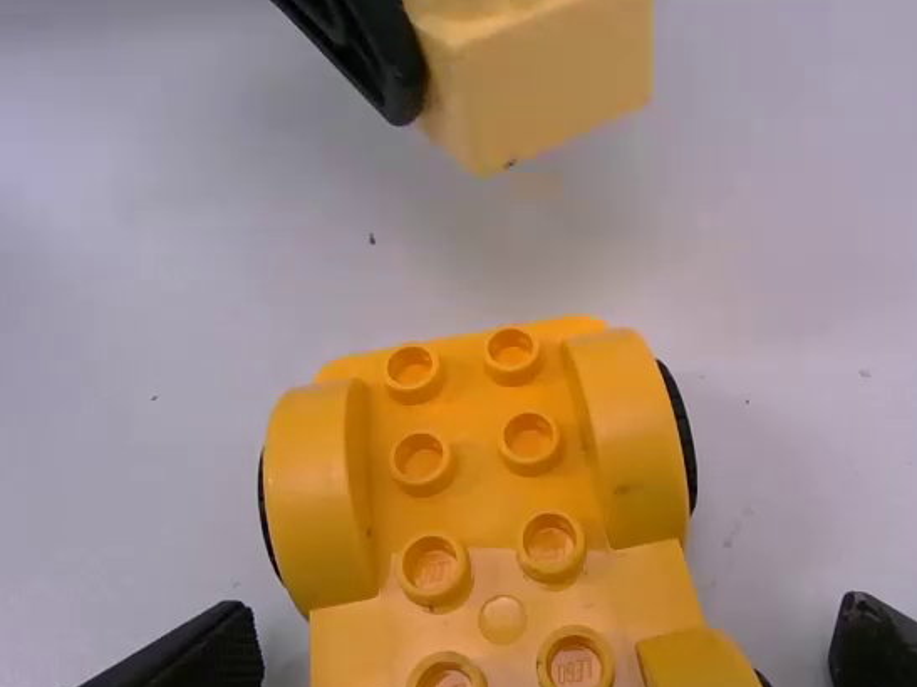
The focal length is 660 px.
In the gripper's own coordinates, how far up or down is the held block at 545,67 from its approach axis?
Move 7.4 centimeters up.
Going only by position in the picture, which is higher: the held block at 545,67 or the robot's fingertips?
The held block at 545,67 is higher in the picture.
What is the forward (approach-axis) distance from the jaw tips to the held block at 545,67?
Roughly 3.3 centimeters ahead of the tips.
